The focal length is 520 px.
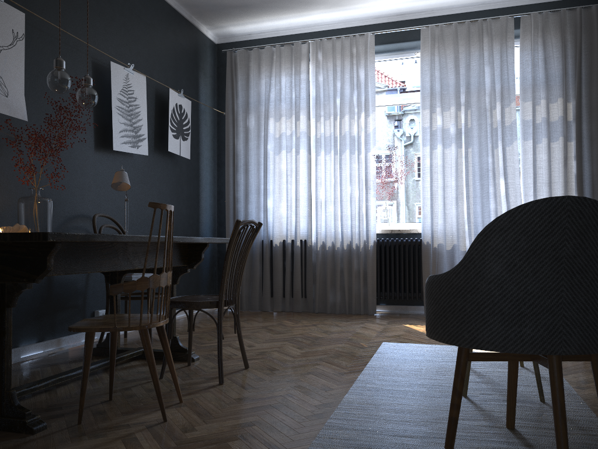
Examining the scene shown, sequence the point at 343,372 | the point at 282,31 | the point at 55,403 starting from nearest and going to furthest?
1. the point at 55,403
2. the point at 343,372
3. the point at 282,31

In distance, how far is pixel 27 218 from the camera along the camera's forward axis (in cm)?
285

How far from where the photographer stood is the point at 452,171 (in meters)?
4.89

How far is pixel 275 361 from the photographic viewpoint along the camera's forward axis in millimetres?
3048

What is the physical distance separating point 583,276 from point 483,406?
89cm

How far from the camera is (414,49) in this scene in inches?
213

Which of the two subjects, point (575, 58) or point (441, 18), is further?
point (441, 18)

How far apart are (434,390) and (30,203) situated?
2332 mm

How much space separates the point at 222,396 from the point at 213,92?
163 inches

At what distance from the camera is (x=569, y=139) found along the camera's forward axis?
180 inches

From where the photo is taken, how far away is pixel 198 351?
131 inches

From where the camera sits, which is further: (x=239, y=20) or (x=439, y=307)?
(x=239, y=20)

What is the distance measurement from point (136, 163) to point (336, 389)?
275 centimetres

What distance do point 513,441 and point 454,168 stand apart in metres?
3.47

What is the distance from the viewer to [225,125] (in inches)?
227

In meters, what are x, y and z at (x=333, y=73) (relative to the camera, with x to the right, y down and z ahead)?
(0.34, -1.60, 5.21)

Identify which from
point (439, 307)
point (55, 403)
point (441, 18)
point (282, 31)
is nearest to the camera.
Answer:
point (439, 307)

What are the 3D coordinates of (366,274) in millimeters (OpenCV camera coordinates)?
(666, 412, 5116)

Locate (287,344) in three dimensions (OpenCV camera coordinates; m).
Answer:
(-0.08, 0.77, 3.55)

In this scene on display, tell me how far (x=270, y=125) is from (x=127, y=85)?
1.75 m

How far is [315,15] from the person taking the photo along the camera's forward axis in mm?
5225

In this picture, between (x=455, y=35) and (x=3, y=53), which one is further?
(x=455, y=35)

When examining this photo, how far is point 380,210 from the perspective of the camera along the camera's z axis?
5224 mm
